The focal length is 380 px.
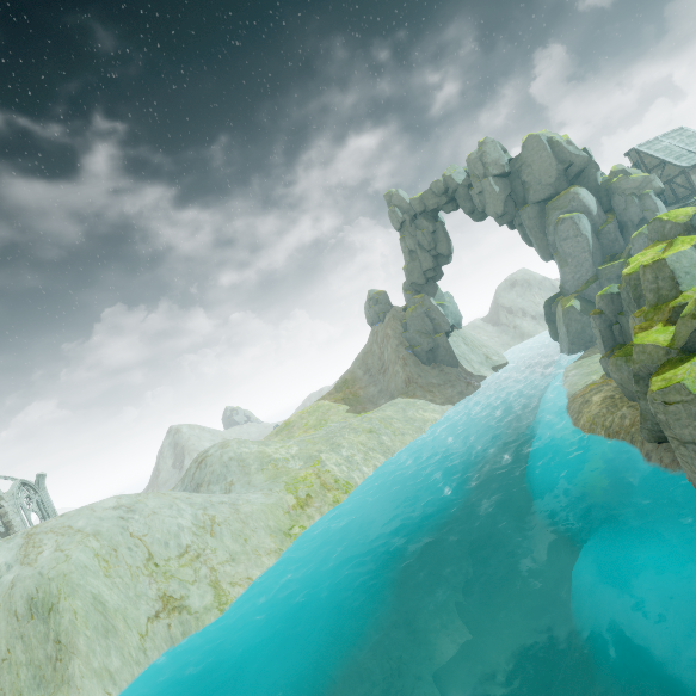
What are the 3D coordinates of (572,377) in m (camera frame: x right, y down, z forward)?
(19.35, 2.61, 32.07)

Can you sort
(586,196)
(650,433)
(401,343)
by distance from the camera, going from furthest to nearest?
1. (401,343)
2. (586,196)
3. (650,433)

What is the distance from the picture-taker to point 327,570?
23.6 meters

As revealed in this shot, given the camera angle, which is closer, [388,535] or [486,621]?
[486,621]

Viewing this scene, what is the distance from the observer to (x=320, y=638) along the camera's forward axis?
63.7 feet

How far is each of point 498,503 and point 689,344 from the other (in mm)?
21390

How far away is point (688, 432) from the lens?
38.4ft

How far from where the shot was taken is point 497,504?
30028 mm

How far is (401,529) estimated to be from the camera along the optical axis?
27.9 metres

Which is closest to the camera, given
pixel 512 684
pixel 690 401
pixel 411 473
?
pixel 690 401

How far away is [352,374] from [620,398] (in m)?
41.0

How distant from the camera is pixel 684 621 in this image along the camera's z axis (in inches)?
430

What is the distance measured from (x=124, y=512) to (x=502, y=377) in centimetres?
4517

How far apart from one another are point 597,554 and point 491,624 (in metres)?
9.83

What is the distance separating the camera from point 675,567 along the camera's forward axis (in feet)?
37.5

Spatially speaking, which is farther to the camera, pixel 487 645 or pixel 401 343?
pixel 401 343

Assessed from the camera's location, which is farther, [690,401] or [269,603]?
[269,603]

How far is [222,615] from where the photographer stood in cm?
2077

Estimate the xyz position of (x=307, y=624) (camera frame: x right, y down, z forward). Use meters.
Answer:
(-2.15, 14.94, 20.24)

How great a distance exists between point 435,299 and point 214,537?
142 ft

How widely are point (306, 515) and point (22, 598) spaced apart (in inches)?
635

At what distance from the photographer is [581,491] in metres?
20.1

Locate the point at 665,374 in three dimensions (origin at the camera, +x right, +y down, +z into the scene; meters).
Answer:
(10.99, 0.92, 12.77)
